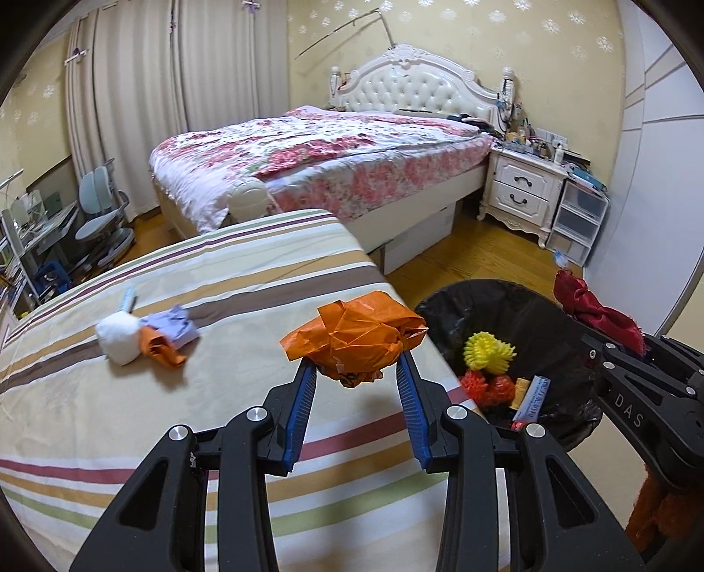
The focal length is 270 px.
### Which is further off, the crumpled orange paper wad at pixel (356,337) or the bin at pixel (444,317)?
It's the bin.

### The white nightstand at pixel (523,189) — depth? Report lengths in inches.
Roughly 54.6 in.

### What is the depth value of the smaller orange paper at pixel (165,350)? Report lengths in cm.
Maybe 15.9 cm.

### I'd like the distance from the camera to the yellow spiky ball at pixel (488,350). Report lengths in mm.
Maybe 326 mm.

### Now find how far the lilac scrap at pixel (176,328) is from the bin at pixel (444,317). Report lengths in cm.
30.8 cm

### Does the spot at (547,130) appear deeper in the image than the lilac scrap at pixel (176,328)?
yes

